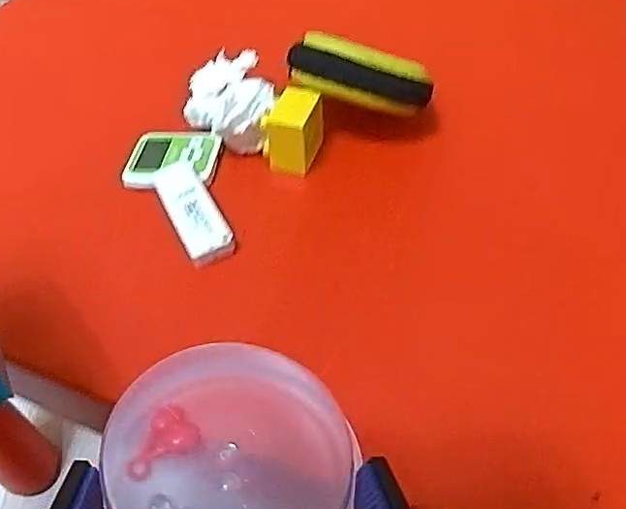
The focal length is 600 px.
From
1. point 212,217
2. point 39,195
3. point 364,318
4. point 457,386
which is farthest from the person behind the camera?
point 39,195

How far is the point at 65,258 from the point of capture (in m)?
0.270

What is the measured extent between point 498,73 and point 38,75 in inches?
12.68

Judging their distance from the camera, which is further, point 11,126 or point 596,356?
point 11,126

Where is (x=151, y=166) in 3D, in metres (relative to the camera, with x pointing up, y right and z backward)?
(0.047, -0.083, -0.303)

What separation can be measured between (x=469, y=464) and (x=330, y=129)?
198 millimetres

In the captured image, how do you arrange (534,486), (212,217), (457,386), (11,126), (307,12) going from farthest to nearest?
(307,12), (11,126), (212,217), (457,386), (534,486)

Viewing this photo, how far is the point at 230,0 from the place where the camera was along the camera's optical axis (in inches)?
17.82

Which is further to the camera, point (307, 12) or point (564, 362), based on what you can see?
point (307, 12)

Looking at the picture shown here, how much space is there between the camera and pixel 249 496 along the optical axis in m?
0.103

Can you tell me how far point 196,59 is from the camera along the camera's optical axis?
1.276ft

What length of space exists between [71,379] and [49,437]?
1.837 ft

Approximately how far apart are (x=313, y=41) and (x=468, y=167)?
10.2cm

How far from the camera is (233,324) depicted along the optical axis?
24.2 cm

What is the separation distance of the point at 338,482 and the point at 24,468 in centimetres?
64.5

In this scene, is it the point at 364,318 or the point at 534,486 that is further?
the point at 364,318

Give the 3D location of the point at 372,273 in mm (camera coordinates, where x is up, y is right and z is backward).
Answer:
(-8, 26, -259)

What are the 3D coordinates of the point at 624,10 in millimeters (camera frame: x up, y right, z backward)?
(228, 290, -462)

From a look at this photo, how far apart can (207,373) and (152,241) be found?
0.170 m

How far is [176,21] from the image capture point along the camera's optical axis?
1.415 feet

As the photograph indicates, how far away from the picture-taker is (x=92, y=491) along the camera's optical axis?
0.326ft

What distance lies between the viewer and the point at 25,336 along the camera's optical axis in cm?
23.9

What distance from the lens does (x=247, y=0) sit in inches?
17.73
